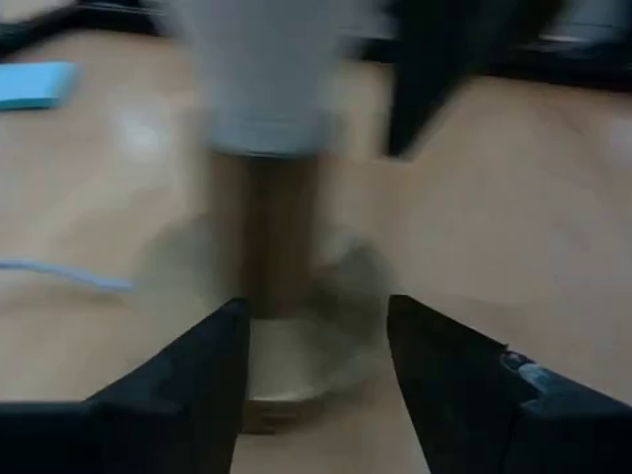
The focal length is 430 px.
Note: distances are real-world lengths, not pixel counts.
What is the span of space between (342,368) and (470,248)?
9.4cm

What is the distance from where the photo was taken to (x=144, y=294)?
16.1 centimetres

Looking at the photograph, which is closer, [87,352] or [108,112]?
[87,352]

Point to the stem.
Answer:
(270,224)

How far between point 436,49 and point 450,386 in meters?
0.10

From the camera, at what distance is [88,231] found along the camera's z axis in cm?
18.5

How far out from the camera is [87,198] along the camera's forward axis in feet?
0.67

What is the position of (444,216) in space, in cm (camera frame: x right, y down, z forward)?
(6.4, -1.0, 22.1)

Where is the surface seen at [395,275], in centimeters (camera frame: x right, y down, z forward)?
(3.3, 1.6, 18.4)

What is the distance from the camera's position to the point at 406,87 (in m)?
0.13

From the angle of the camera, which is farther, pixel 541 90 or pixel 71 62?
pixel 541 90

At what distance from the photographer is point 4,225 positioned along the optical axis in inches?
7.13

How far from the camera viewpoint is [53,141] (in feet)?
0.79

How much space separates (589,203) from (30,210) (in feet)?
0.95

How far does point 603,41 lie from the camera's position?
1.307 feet

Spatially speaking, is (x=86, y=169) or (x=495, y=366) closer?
(x=495, y=366)

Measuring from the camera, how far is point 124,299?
15.8cm

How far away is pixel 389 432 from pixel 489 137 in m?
0.23
